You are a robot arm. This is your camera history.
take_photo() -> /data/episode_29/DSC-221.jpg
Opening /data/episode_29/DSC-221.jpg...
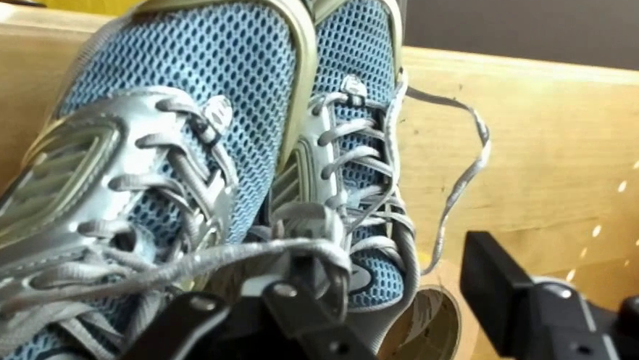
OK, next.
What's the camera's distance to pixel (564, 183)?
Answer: Its depth is about 51.0 cm.
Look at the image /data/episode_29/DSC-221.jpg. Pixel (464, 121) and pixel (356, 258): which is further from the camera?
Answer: It's pixel (464, 121).
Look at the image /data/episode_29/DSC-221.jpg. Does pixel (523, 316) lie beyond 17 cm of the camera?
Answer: No.
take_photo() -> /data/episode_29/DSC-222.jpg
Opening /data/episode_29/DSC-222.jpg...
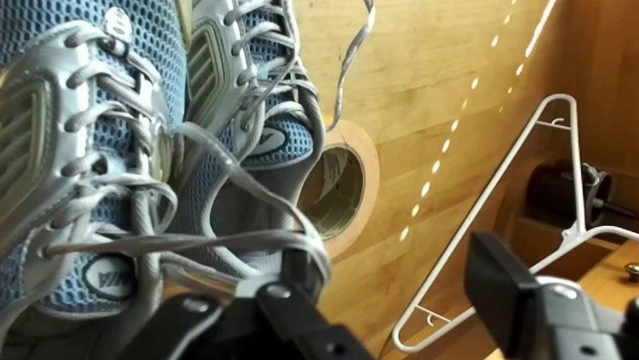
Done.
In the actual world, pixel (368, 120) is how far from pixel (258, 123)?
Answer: 24.3 cm
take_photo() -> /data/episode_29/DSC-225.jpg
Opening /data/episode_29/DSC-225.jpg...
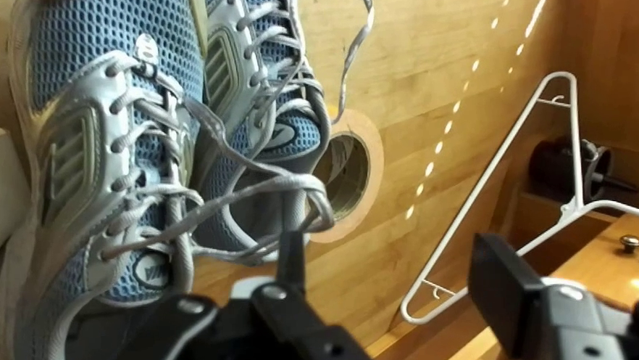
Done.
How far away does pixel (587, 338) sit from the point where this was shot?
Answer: Approximately 10.0 cm.
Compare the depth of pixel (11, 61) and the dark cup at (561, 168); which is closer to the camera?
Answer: Pixel (11, 61), it seems.
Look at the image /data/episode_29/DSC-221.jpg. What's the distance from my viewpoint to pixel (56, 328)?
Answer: About 14.6 cm.
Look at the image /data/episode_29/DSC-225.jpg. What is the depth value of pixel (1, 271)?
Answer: I'd estimate 26.5 cm.
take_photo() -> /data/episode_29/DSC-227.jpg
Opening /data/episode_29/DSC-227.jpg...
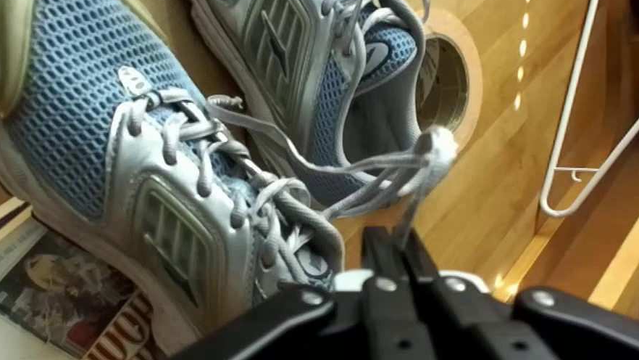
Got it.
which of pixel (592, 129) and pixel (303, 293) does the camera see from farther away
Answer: Pixel (592, 129) is more distant.
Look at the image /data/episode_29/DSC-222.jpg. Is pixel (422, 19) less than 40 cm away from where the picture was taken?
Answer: No.
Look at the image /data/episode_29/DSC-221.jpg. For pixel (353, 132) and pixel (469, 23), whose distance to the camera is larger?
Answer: Farther: pixel (469, 23)
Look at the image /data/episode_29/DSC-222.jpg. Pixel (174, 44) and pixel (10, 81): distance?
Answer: About 7.3 cm apart.
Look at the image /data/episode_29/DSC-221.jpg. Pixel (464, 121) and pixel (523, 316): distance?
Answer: Around 31.8 cm.
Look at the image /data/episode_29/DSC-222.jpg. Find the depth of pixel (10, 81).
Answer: The depth is 19.1 cm.
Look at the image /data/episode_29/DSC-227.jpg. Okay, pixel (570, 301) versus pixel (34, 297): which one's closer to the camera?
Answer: Pixel (570, 301) is closest.
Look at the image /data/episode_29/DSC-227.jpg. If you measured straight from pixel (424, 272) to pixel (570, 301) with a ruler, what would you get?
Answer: About 3.3 cm.
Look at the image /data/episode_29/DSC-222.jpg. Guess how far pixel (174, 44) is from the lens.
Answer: Estimated at 24.1 cm.
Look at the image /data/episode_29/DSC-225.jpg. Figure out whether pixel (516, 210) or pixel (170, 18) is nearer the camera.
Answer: pixel (170, 18)
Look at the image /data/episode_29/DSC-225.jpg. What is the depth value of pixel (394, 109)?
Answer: Maybe 56.8 cm.
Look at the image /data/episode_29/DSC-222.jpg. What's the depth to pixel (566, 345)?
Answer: 9.8 cm, roughly.
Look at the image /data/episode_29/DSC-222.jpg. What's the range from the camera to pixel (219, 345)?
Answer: The camera is 11.0 cm from pixel (219, 345).
